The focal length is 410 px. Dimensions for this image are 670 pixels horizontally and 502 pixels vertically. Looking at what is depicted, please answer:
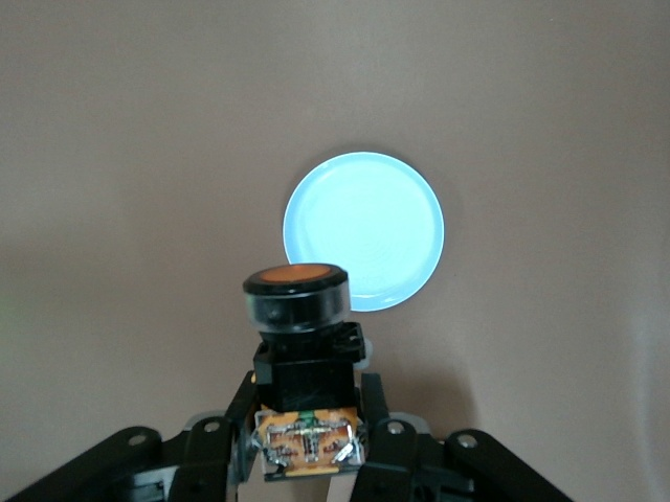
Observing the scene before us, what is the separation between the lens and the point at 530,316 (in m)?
0.49

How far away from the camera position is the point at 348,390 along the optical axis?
133 mm

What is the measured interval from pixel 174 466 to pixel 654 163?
548mm

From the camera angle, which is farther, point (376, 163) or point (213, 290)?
point (213, 290)

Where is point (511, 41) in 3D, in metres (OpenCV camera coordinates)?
(0.188, -0.233, 0.436)

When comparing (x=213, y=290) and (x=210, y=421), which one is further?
(x=213, y=290)

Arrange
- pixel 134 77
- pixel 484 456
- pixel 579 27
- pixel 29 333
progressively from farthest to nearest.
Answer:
pixel 29 333 > pixel 134 77 > pixel 579 27 > pixel 484 456

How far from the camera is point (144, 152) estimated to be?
49.0 cm

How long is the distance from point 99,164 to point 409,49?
1.292 ft

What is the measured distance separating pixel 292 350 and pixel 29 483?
713 millimetres

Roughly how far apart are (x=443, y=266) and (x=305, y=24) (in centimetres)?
31.9

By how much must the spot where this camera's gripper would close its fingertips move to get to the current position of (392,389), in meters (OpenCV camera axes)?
(0.080, 0.112, 0.362)

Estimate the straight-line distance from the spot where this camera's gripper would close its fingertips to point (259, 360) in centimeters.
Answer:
4.4

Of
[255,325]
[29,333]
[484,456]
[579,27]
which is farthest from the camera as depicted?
[29,333]

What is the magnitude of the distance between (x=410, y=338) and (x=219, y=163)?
1.046 feet

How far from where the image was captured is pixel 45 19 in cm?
46.8

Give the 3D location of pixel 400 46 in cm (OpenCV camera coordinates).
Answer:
(6.9, -23.1, 44.6)

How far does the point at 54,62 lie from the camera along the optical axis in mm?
476

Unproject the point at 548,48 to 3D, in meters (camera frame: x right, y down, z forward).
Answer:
(0.227, -0.224, 0.435)

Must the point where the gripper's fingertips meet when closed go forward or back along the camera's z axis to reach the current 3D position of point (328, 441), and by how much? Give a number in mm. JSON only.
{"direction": "back", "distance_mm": 32}

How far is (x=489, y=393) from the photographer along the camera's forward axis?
51.8 cm

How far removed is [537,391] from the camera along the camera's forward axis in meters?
0.51

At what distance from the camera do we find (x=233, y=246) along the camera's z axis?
504mm

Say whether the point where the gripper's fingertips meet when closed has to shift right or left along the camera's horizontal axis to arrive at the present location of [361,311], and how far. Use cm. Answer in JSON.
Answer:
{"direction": "right", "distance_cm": 3.9}

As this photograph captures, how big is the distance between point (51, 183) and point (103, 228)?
0.08 meters

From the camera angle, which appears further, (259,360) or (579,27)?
(579,27)

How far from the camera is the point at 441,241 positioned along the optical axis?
1.524 ft
